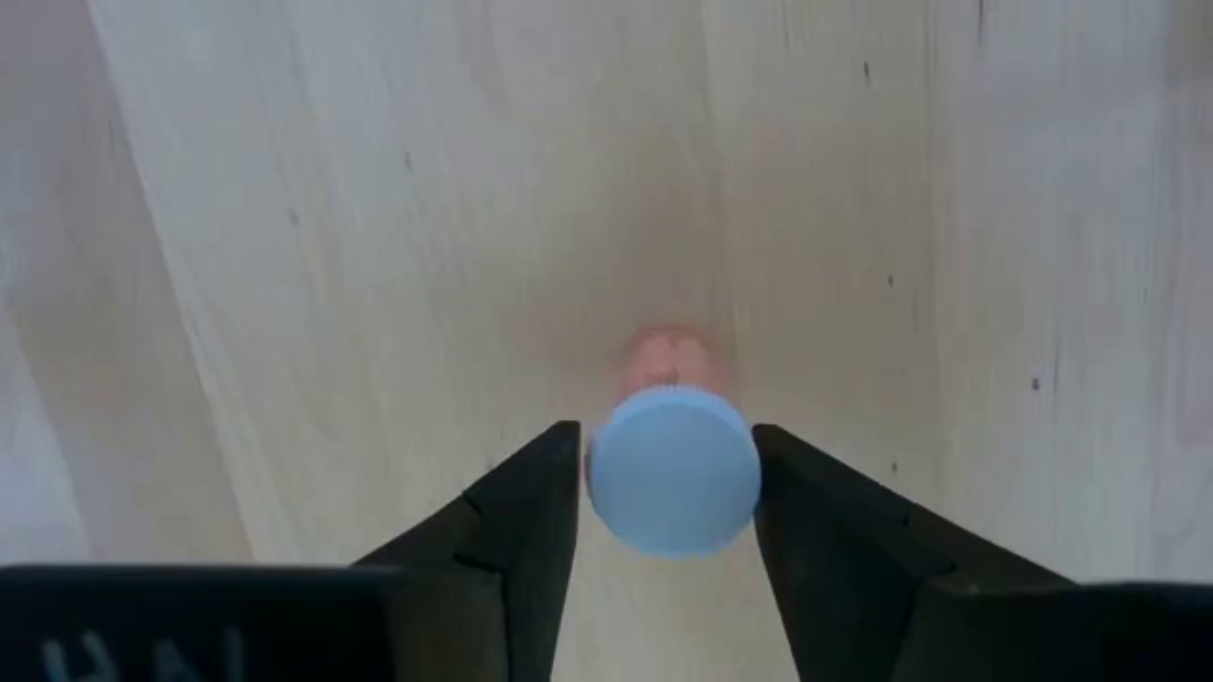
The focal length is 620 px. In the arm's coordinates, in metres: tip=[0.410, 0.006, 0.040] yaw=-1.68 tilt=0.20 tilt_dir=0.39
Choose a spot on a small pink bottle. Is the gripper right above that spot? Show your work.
Small pink bottle: pixel (671, 465)
Going straight down, the gripper lands at: (668, 454)
Offset right in the picture ≈ 0.001 m
Offset up in the picture ≈ 0.004 m
Picture right, in the arm's axes = (cos(yaw), sin(yaw)) = (cos(-1.68), sin(-1.68)) = (-0.109, -0.994)
Picture up, in the arm's axes = (-sin(yaw), cos(yaw)) = (0.994, -0.109)
Move = offset right * picture right + offset up * picture up = 0.001 * (-0.109, -0.994) + 0.004 * (0.994, -0.109) = (0.004, -0.001) m
Goal = tip + move = (0.410, 0.006) + (0.004, -0.001) = (0.414, 0.005) m
Length of the move = sqrt(0.004^2 + (-0.001)^2) = 0.004 m
Lined up (within 0.02 m)? 0.004 < 0.02, so yes
